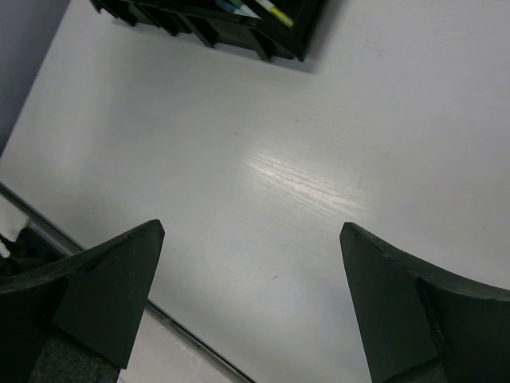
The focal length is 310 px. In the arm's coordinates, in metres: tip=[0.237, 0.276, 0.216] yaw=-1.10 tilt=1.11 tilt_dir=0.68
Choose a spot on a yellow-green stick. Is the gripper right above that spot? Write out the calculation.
Yellow-green stick: at (279, 14)
Spot straight below the gripper: (330, 241)
Offset right in the picture ≈ -0.048 m
Offset up in the picture ≈ 0.274 m
Picture right, in the arm's axes = (cos(yaw), sin(yaw)) = (cos(-1.10), sin(-1.10)) = (0.454, -0.891)
Picture up, in the arm's axes = (-sin(yaw), cos(yaw)) = (0.891, 0.454)
Move = offset right · picture right + offset up · picture up = -0.048 · (0.454, -0.891) + 0.274 · (0.891, 0.454) = (0.222, 0.167) m
Goal = tip + move = (0.237, 0.276) + (0.222, 0.167) = (0.459, 0.443) m
Distance to move = √(0.222² + 0.167²) = 0.278 m
Lined up (within 0.02 m)? 0.278 ≥ 0.02, so no
